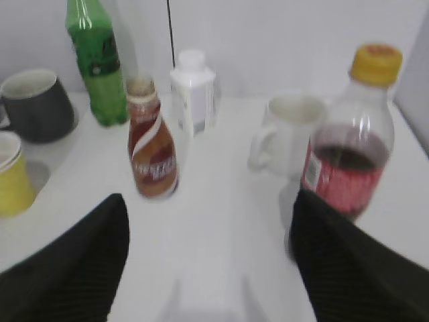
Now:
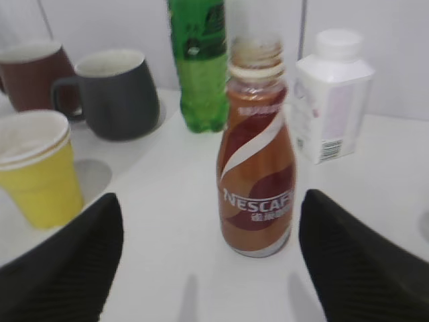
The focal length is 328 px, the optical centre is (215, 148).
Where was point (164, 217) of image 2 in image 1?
hidden
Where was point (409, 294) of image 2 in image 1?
on the gripper
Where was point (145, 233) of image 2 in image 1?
hidden
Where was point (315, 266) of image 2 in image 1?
on the gripper
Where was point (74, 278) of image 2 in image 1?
on the gripper
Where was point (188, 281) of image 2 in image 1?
hidden
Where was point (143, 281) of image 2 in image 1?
hidden
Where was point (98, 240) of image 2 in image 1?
on the gripper
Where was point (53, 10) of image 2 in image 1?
out of view
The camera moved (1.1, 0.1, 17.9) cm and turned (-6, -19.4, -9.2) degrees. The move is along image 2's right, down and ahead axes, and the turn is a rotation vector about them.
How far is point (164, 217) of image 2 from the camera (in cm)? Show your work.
In image 1: hidden, so can't triangulate
Estimated depth ~ 33.6 cm
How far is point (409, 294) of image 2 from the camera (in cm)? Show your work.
In image 1: it moves with the camera, so can't triangulate
Estimated depth ~ 6.1 cm
